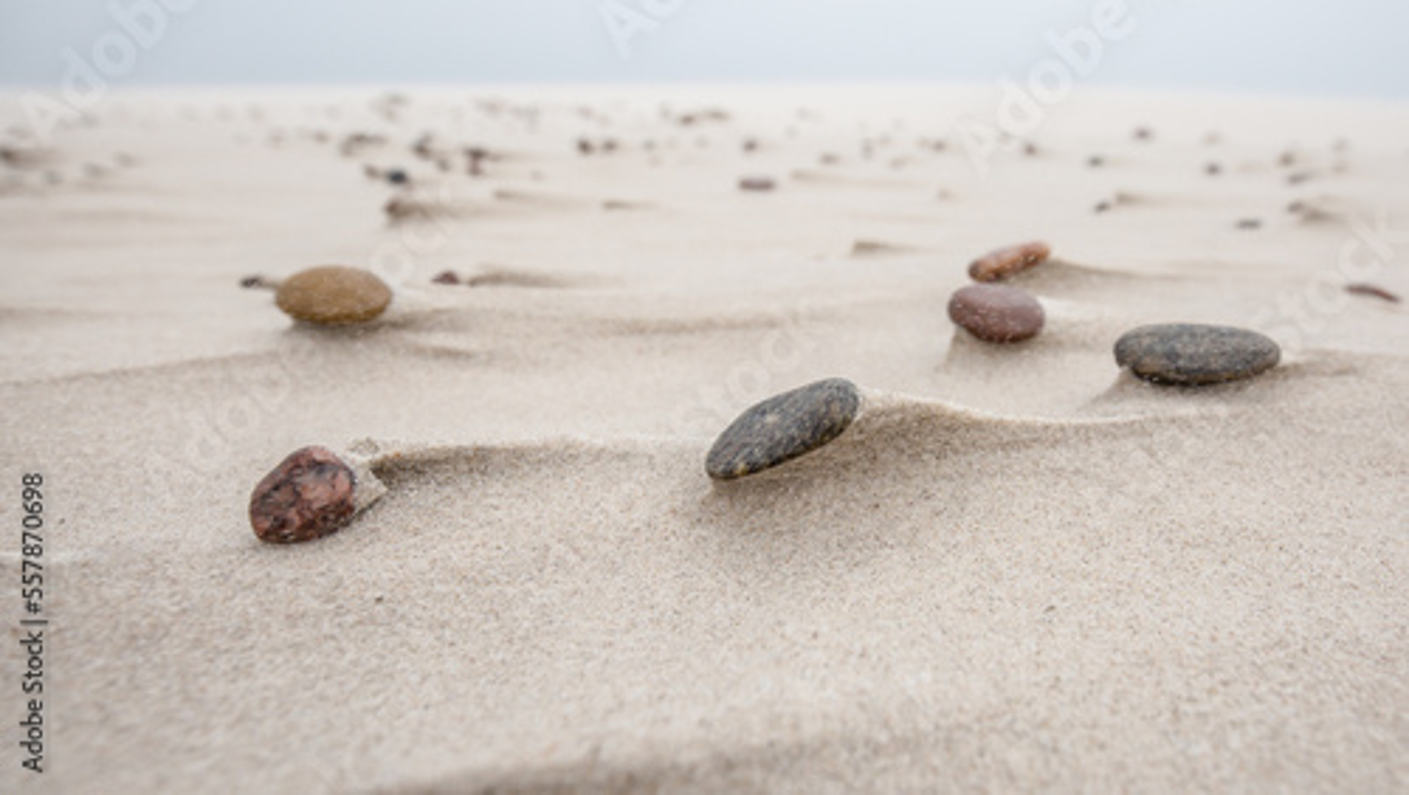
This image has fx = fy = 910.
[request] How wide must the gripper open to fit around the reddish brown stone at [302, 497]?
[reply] About 0.023 meters.
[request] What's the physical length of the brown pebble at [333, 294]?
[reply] About 0.036 meters.
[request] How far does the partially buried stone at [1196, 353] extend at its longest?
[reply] About 0.042 meters.
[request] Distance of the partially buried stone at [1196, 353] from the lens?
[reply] About 0.230 meters.
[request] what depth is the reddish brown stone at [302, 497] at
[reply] About 0.187 meters.
